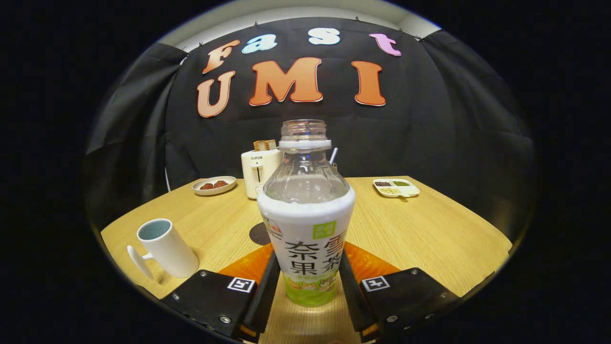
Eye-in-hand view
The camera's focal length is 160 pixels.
the white toaster depth (from camera)	41.4 cm.
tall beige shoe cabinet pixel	Not in the image.
dark round coaster pixel	<260, 234>
